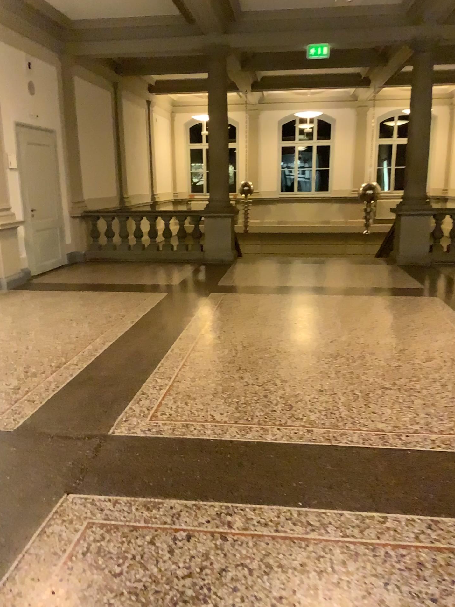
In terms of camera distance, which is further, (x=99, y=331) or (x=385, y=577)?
(x=99, y=331)

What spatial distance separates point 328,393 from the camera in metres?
3.34

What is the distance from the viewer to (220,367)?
381 centimetres

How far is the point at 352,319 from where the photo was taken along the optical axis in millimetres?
4766

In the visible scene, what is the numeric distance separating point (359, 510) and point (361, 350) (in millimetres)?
2062

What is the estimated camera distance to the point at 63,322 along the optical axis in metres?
4.93

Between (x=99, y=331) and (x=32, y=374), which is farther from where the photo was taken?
(x=99, y=331)

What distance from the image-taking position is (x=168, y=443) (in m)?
2.71

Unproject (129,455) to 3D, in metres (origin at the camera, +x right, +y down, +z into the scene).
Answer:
(-0.50, 0.78, 2.60)

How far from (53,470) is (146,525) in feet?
2.16

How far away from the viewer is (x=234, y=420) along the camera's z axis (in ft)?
9.85

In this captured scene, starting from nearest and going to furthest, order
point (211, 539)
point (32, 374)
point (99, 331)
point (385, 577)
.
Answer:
point (385, 577)
point (211, 539)
point (32, 374)
point (99, 331)

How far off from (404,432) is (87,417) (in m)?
1.82

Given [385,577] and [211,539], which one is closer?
[385,577]

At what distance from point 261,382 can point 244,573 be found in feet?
5.84

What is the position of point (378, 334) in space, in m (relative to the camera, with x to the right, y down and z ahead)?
(1.31, 0.27, 4.42)

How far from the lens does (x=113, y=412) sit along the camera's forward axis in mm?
3105

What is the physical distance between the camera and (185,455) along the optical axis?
8.49 feet

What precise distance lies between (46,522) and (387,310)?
3.80 m

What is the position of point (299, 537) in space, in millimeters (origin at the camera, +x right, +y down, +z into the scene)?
(283, 919, 2013)

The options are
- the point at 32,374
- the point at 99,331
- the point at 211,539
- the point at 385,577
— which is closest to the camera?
the point at 385,577

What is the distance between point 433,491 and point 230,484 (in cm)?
90

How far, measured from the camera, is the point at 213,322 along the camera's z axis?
4.81 m
